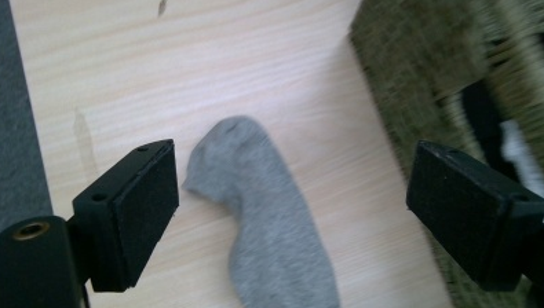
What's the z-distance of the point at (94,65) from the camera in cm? 22.3
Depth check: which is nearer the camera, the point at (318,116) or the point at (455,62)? point at (455,62)
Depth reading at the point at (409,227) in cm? 20.9
